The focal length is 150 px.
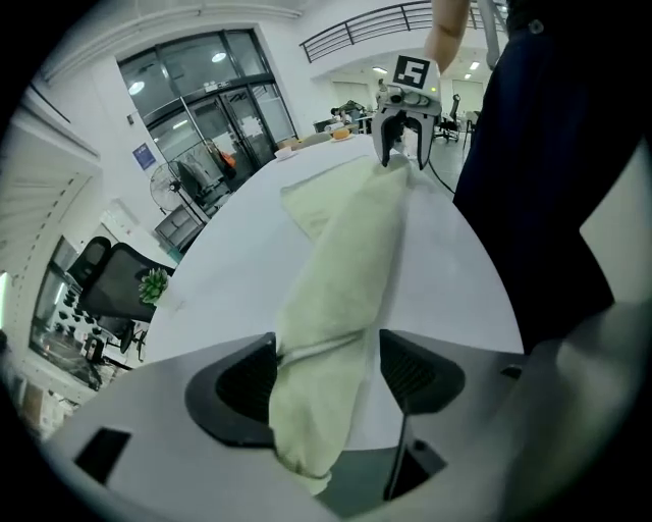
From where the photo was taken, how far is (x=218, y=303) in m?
0.208

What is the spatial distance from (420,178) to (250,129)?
450.3 cm

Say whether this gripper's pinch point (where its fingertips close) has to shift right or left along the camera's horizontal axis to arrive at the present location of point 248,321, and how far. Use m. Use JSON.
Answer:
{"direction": "left", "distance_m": 0.106}

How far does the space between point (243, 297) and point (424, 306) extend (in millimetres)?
224

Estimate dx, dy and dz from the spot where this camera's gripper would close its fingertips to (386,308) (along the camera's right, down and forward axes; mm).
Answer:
(51, -7, 29)

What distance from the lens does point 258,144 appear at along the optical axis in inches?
124.30

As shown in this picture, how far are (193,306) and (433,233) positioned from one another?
40.6 cm

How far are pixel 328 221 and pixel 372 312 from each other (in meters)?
0.154

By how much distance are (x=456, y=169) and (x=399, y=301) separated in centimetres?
278.5

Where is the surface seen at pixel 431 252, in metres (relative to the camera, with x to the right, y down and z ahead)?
(0.126, -0.010, 0.163)

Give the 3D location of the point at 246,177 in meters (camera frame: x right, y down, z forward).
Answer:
(-1.954, -2.022, 3.228)

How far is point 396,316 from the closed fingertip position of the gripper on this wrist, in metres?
0.062

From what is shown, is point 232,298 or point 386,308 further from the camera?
point 232,298

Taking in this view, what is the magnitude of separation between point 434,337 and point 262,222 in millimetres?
360

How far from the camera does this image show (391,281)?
0.156m

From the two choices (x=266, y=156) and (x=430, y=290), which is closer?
(x=430, y=290)

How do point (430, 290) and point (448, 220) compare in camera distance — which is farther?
point (448, 220)

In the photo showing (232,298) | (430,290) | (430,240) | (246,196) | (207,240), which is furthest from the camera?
(246,196)

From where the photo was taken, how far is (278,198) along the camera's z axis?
1.306ft

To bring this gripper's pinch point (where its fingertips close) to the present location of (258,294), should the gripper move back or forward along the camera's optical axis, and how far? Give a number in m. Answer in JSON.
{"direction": "forward", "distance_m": 0.088}

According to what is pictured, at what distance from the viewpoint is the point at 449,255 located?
0.152 m

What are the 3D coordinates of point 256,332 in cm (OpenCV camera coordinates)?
(-8.2, 8.5, 16.0)

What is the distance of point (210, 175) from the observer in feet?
8.493

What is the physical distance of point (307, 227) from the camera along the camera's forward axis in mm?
262

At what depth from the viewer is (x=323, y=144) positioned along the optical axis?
30.70 inches

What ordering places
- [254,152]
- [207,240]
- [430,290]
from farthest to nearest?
[254,152] > [207,240] > [430,290]

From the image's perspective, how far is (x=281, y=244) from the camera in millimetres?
254
